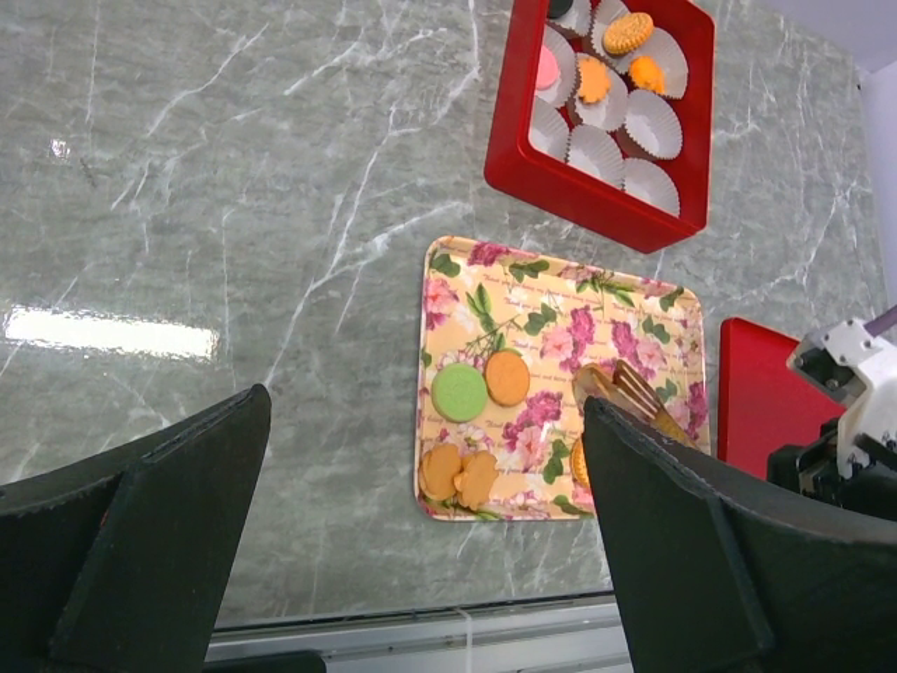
Prompt: Estimate, in the real 3D scene, the distance from the green cookie located at <459, 386> to the pink cookie located at <550, 73>. Reply in plain English.
Response: Best guess: 31 centimetres.

Prompt: To pick up the green cookie located at <459, 386>, how wide is it across? Reply in plain English.
Response: Best guess: 4 centimetres.

Prompt: Length of the straight line joining the golden cookie located at <506, 368> and the red box located at <522, 171>? Reply in plain English.
Response: My estimate is 16 centimetres.

